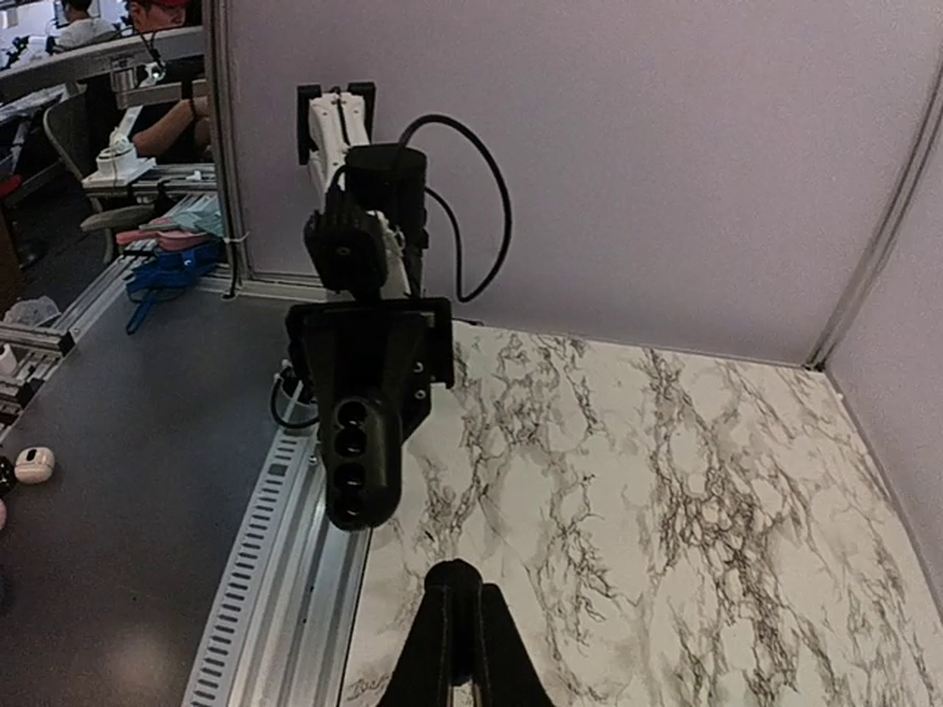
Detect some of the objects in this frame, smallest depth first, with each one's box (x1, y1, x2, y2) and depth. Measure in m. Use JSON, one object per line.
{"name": "perforated metal rail", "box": [183, 432, 370, 707], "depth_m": 0.382}
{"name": "pink cloth", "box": [116, 230, 212, 252], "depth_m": 0.785}
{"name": "black office chair", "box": [44, 91, 153, 262], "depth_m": 1.147}
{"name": "clear plastic bag", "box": [3, 296, 60, 327], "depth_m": 1.810}

